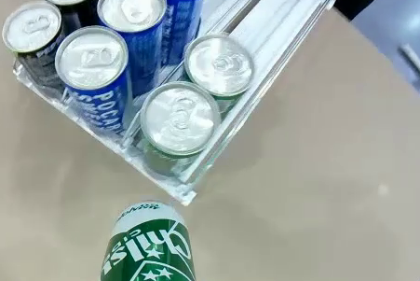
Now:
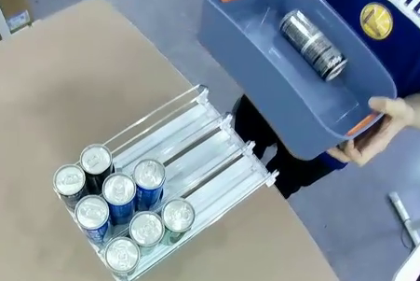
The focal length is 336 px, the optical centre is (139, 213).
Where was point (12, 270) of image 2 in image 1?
out of view
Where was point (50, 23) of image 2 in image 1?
out of view
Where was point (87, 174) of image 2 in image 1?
[61, 8]
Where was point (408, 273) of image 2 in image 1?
out of view
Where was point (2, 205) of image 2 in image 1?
out of view
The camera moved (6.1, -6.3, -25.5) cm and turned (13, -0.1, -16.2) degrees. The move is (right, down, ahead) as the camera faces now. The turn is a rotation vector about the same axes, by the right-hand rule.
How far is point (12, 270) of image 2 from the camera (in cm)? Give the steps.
Same point in image 1: out of view, so can't triangulate
Depth by eye ≈ 61.0 cm
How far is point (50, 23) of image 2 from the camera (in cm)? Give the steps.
Same point in image 1: out of view, so can't triangulate
Depth by eye ≈ 76.1 cm
